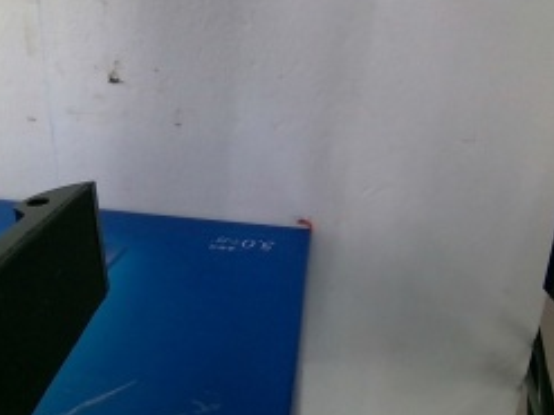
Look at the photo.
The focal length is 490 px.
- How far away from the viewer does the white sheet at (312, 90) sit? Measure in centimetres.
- 25.1 cm
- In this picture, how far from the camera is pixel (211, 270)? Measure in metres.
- 0.229 m
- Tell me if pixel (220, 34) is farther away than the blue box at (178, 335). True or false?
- true
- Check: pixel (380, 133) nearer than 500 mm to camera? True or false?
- true
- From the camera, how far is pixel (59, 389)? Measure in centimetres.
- 15.8 cm
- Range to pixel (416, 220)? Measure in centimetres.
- 26.8 cm
